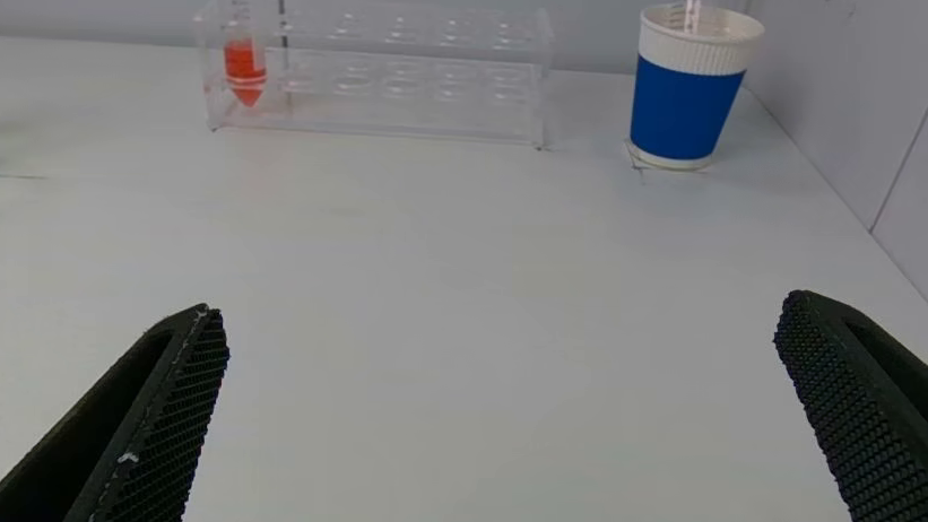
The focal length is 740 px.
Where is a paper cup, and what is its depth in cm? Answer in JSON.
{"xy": [693, 63], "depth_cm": 45.0}
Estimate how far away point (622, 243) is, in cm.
42.2
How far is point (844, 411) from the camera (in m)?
0.104
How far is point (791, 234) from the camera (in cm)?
44.3
